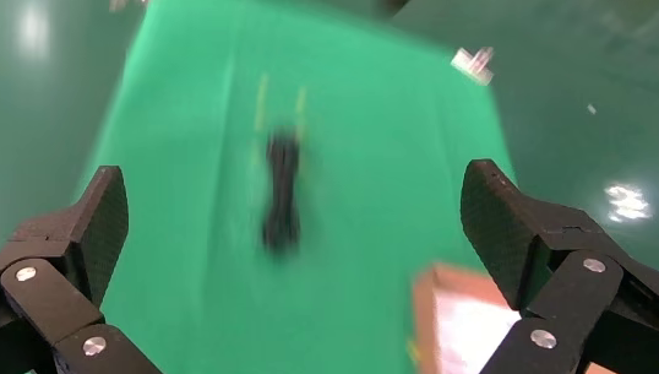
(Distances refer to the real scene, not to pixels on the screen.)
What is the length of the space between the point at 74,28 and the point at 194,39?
14.8cm

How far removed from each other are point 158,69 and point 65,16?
13.0cm

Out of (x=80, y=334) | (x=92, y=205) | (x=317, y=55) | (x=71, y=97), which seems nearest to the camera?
(x=80, y=334)

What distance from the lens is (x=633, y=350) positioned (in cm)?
10.5

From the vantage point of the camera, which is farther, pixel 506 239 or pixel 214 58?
pixel 214 58

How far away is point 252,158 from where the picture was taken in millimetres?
614

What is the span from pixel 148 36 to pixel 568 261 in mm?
628

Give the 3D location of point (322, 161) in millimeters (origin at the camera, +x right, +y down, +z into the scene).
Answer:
(-10, -32, 658)

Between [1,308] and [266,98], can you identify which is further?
[266,98]

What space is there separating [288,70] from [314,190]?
0.602 feet

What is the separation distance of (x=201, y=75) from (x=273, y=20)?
167mm

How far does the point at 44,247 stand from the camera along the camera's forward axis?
0.10 meters

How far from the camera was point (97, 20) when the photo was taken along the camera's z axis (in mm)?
615

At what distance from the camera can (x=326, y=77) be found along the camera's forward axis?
28.92 inches

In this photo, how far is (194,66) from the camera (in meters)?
0.64

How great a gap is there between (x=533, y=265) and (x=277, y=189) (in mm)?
498

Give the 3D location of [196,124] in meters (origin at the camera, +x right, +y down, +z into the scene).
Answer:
(-0.155, -0.072, 0.603)

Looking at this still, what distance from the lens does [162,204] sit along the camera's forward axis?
538 mm

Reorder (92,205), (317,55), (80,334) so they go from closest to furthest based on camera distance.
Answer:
(80,334)
(92,205)
(317,55)

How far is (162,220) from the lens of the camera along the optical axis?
53.0 cm

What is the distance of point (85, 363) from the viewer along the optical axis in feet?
0.25

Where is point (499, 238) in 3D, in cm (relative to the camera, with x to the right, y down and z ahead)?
(4.0, 1.2, 13.6)

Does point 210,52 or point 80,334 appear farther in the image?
point 210,52
